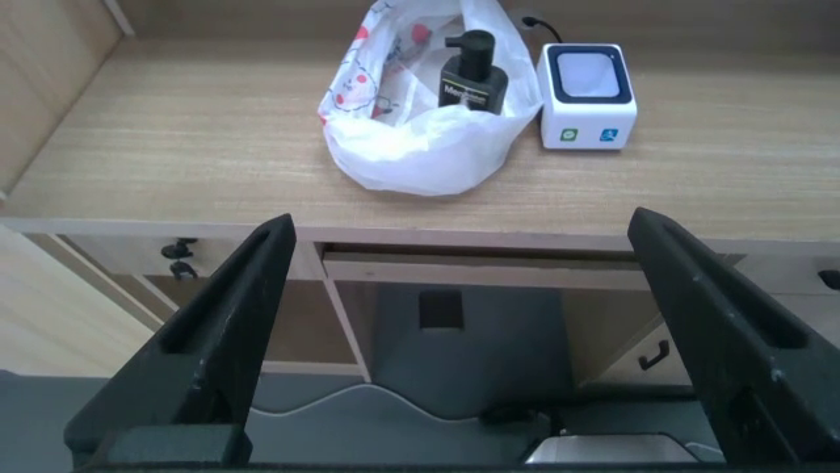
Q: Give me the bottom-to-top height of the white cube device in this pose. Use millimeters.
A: 69 mm.
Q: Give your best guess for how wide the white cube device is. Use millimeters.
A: 97 mm.
